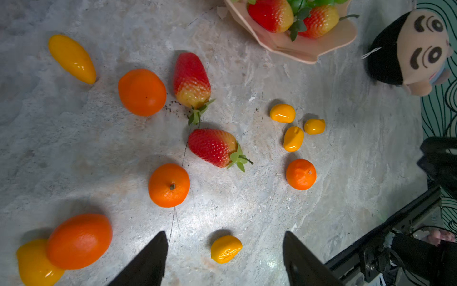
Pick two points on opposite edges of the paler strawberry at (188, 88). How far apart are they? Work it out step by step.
Physical span ≈ 3.8 cm
Edges: (174, 93), (209, 82)
Span in pixels = sqrt((209 - 174)^2 + (93 - 82)^2) = 37 px
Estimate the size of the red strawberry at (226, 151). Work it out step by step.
Physical span ≈ 7.8 cm
Edges: (191, 133), (247, 162)
Span in pixels = sqrt((247 - 191)^2 + (162 - 133)^2) = 63 px
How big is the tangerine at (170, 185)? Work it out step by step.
Physical span ≈ 4.0 cm
Edges: (148, 185), (189, 185)
Span in pixels = 189 - 148 = 41 px
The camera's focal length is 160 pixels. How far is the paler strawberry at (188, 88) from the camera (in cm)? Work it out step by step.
Distance = focal length * physical span / span in pixels = 160 * 3.8 / 37 = 16.4 cm
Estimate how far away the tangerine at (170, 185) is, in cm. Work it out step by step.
Distance = focal length * physical span / span in pixels = 160 * 4.0 / 41 = 15.6 cm
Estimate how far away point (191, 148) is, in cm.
18.5
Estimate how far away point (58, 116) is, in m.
0.148
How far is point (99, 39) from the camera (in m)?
0.160
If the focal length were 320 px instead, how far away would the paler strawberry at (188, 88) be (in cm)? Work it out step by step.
Distance = focal length * physical span / span in pixels = 320 * 3.8 / 37 = 32.9 cm
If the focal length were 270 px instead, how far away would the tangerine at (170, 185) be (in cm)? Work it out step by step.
Distance = focal length * physical span / span in pixels = 270 * 4.0 / 41 = 26.3 cm
